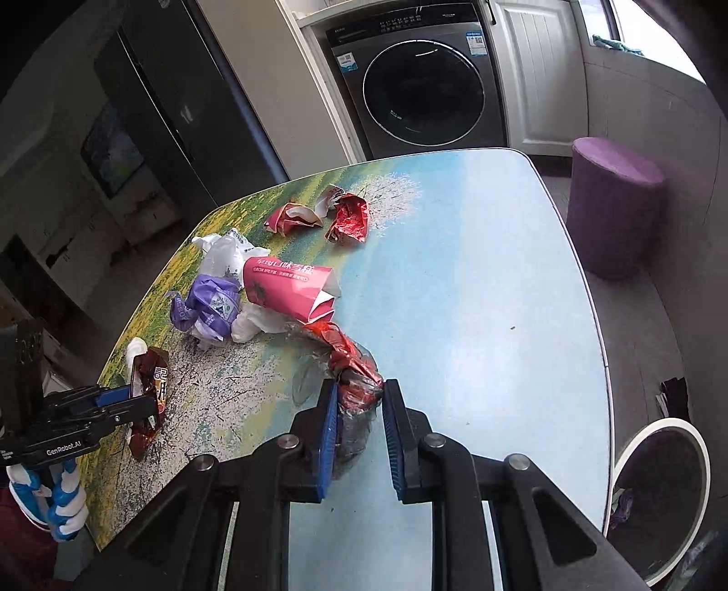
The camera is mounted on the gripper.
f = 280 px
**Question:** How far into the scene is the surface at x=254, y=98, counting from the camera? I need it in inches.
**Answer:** 34.0 inches

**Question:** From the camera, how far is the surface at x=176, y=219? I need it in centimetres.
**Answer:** 211.2 centimetres

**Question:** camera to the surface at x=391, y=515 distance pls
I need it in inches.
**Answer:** 4.4 inches

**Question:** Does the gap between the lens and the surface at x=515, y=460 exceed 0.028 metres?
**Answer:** yes

